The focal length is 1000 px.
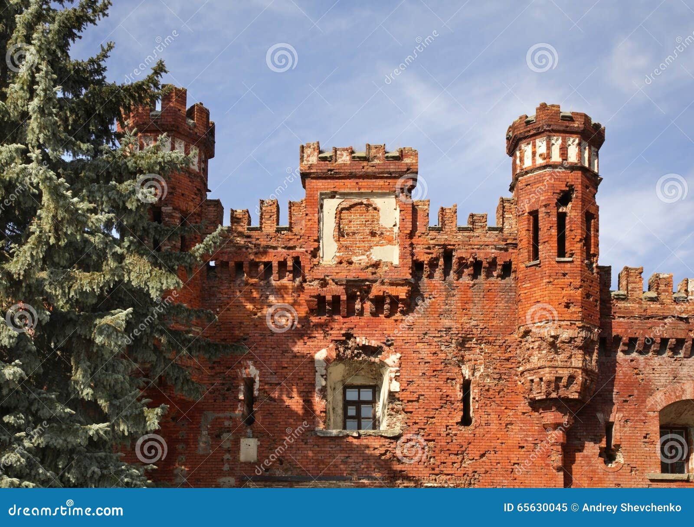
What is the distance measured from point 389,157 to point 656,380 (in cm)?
782

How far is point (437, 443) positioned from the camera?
21672 millimetres

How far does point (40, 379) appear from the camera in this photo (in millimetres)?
18438

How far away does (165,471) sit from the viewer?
21359 millimetres

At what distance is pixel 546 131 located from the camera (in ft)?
74.2

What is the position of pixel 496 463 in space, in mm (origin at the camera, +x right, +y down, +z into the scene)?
(3219, 4285, 21547)

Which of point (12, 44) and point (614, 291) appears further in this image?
point (614, 291)

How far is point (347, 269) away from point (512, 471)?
5701 millimetres

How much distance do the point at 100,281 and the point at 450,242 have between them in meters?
8.52

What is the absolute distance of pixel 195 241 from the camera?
23047 millimetres

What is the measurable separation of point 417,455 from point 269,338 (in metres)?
4.16

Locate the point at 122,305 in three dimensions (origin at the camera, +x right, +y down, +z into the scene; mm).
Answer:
(-4281, 796, 19172)

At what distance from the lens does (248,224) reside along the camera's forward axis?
23266mm

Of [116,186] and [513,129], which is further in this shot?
[513,129]

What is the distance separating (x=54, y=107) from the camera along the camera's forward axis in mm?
18641

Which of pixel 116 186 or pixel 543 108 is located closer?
pixel 116 186

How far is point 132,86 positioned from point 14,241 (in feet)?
12.9

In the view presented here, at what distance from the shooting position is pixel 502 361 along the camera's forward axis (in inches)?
876

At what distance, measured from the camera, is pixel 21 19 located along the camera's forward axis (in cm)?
1873

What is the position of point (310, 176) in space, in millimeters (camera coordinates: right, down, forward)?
(-837, -2004, 23172)

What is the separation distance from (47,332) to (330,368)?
258 inches
